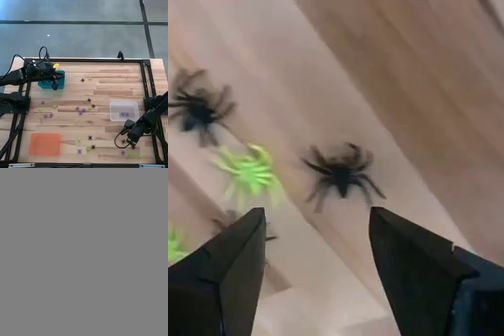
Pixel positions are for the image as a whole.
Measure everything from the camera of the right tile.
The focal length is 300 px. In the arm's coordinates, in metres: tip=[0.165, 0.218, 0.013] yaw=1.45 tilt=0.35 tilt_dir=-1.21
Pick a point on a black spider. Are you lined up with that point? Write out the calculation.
Black spider: at (341, 172)
Where the gripper would land: (335, 185)
Gap right in the image: about 0.002 m
Gap up in the image: about 0.007 m
Image right, in the arm's axes = (cos(yaw), sin(yaw)) = (cos(1.45), sin(1.45)) = (0.121, 0.993)
Image up, in the arm's axes = (-sin(yaw), cos(yaw)) = (-0.993, 0.121)
Move = gap right * image right + gap up * image up = 0.002 * (0.121, 0.993) + 0.007 * (-0.993, 0.121) = (-0.007, 0.003) m
Goal = tip + move = (0.165, 0.218) + (-0.007, 0.003) = (0.158, 0.221) m
Length of the move = sqrt((-0.007)^2 + 0.003^2) = 0.008 m
Lined up (within 0.02 m)? 0.008 < 0.02, so yes
